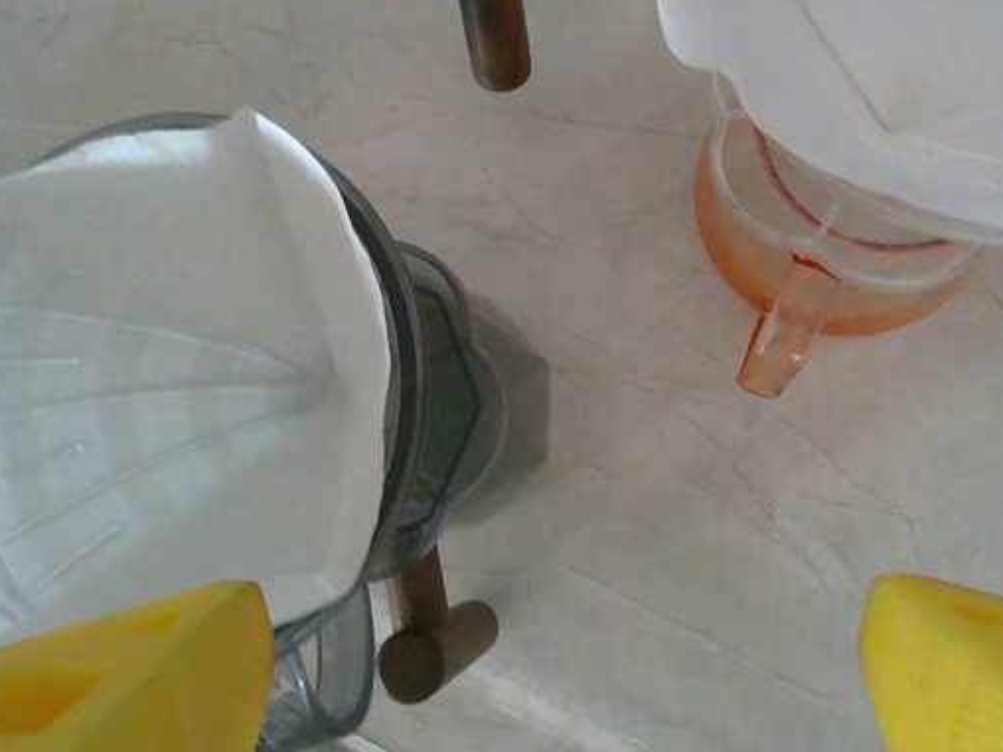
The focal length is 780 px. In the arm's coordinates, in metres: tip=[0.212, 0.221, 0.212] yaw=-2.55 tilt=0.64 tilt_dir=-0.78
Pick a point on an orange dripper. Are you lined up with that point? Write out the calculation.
Orange dripper: pixel (826, 259)
Going straight down, the gripper lands at: (639, 508)
Error right in the picture ≈ 0.055 m
Error up in the picture ≈ 0.070 m
Picture right, in the arm's axes = (cos(yaw), sin(yaw)) = (cos(-2.55), sin(-2.55)) = (-0.830, -0.558)
Picture up, in the arm's axes = (-sin(yaw), cos(yaw)) = (0.558, -0.830)
Move = error right * picture right + error up * picture up = 0.055 * (-0.830, -0.558) + 0.070 * (0.558, -0.830) = (-0.007, -0.089) m
Goal = tip + move = (0.212, 0.221) + (-0.007, -0.089) = (0.205, 0.132) m
Distance to move = sqrt((-0.007)^2 + (-0.089)^2) = 0.089 m
Lined up (within 0.02 m)? 0.089 >= 0.02, so no
